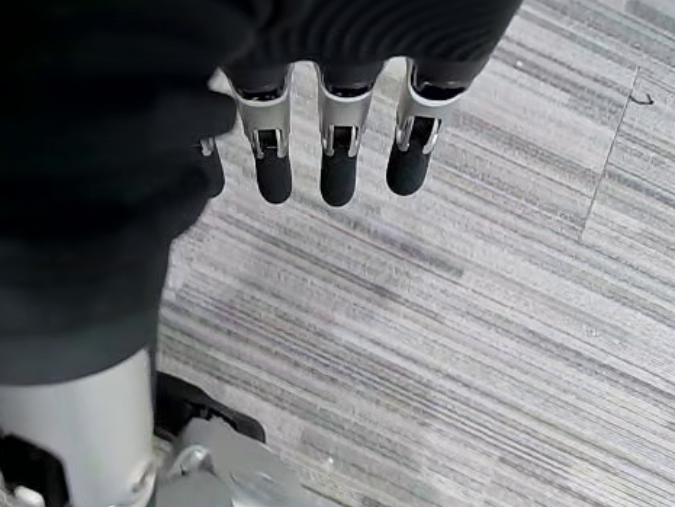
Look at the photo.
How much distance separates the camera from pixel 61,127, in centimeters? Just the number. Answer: 5.1
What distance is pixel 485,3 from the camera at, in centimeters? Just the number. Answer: 8.6
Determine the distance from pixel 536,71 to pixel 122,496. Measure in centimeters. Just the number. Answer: 75.3
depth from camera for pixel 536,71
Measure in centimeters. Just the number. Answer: 69.5
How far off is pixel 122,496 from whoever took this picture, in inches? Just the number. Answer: 3.1
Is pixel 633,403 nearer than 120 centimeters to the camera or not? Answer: yes
